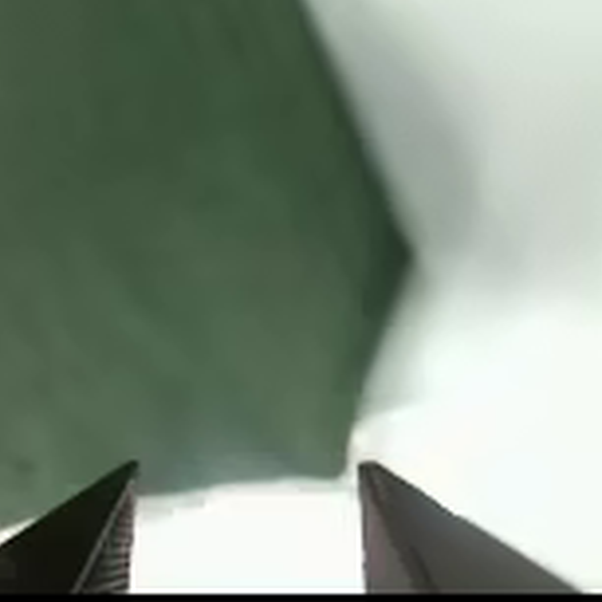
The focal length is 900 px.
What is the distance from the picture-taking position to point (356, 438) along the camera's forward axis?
23.9cm

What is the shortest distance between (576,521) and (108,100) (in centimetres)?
15.6

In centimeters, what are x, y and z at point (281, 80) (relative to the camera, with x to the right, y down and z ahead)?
(-0.4, -5.0, 20.4)

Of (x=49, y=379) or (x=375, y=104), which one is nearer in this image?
(x=375, y=104)

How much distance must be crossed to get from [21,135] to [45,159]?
10 mm

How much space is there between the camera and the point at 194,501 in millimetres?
290

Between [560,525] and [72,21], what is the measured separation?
0.569 feet

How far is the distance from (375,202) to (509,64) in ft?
0.14

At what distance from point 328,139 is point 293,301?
4.5 centimetres

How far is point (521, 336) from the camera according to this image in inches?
7.87

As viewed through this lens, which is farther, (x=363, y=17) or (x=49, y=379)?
(x=49, y=379)

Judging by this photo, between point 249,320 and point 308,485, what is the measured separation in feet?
0.17

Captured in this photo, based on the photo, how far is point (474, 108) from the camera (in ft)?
0.60

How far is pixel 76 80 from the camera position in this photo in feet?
0.78

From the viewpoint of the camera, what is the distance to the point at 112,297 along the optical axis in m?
0.26

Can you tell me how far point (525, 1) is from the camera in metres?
0.17

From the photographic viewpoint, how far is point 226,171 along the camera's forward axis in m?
0.22

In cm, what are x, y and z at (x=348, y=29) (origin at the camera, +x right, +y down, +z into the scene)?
(1.0, -5.7, 19.0)

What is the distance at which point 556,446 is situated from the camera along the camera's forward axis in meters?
0.21

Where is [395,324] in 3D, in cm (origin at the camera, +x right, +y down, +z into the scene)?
(2.2, 0.6, 21.6)

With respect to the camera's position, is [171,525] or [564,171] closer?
[564,171]
